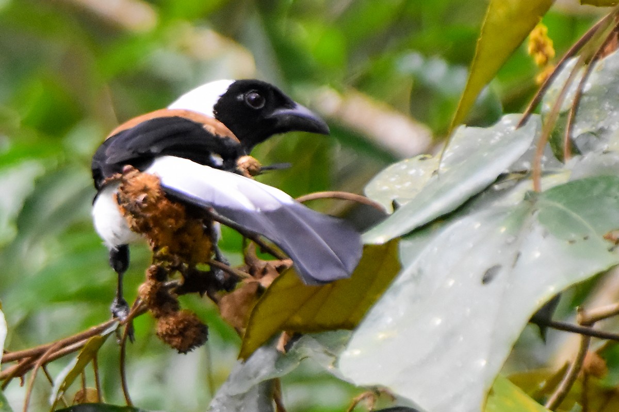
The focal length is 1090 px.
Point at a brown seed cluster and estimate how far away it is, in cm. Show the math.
Pixel: (186, 258)
Endpoints: (132, 167), (240, 332)
Span in the image = sqrt((240 - 132)**2 + (332 - 167)**2) = 197 px
Physical span ~ 10.6 cm
Distance = focal length * physical span / span in the image = 1090 * 10.6 / 197 = 58.6 cm
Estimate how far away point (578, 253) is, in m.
0.450
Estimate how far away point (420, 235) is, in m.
0.506
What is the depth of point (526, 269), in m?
0.455
